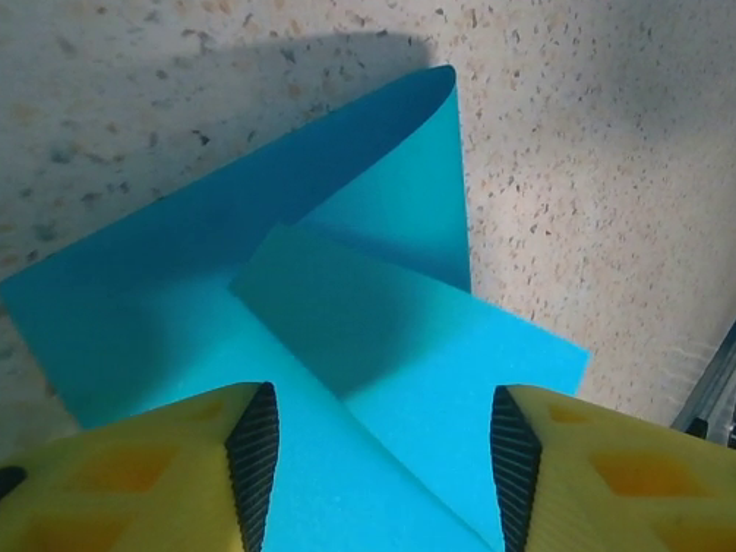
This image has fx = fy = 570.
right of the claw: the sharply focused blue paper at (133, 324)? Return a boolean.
False
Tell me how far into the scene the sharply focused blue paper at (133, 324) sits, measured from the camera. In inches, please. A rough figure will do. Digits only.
4
